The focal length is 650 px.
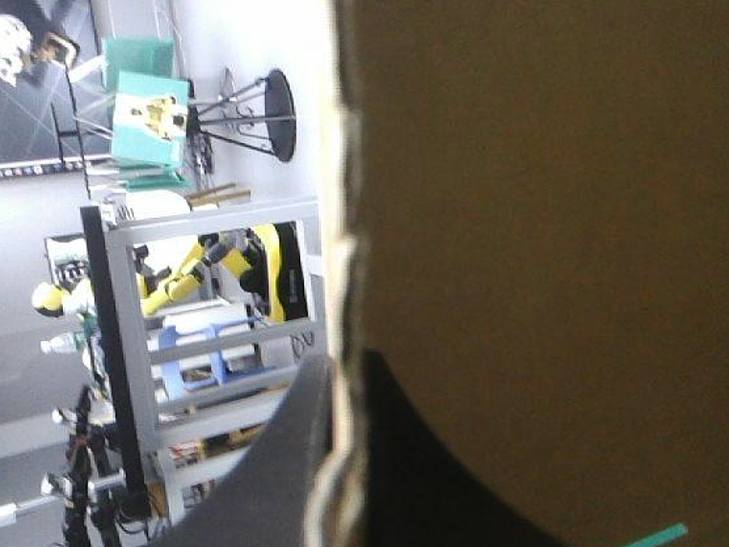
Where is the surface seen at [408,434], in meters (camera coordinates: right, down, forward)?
(0.006, 0.021, 0.088)

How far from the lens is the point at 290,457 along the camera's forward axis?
0.083m

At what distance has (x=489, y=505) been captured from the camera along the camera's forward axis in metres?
0.073

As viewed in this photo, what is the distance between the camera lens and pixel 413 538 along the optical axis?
0.216ft

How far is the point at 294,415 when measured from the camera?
0.094 meters

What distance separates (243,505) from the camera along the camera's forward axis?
0.236 feet

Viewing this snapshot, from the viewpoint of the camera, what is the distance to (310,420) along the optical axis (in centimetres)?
9.2

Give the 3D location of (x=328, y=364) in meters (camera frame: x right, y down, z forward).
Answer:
(-0.006, 0.015, 0.111)

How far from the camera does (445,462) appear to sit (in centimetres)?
8.2

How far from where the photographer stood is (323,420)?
0.093 meters

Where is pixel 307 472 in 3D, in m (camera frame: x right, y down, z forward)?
(-0.007, 0.024, 0.079)

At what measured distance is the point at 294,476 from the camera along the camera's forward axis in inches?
3.08
